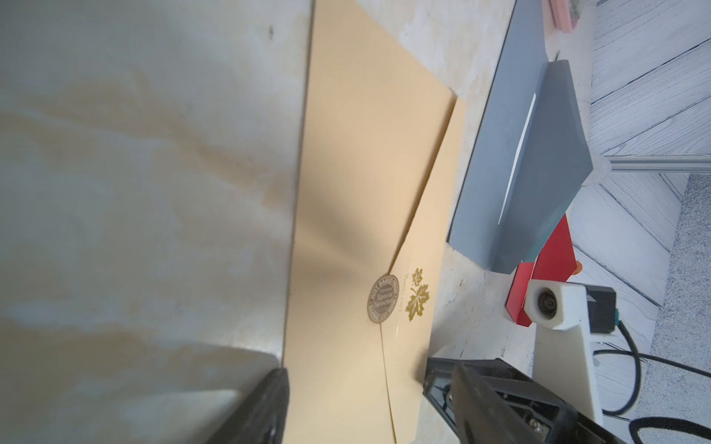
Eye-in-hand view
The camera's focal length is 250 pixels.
### Next: the spot at <316, 184> or the spot at <648, 283>, which is closer to the camera?
The spot at <316, 184>.

### What's the distance to the spot at <400, 417> from the camera position? I need it in cm.
16.4 cm.

### Which one is more in the foreground, the spot at <480, 297> or the spot at <389, 36>?
The spot at <389, 36>.

### What's the as-the-crow-flies distance from the spot at <389, 36> to the spot at <400, 417>? I need it in cm.
19.7 cm.

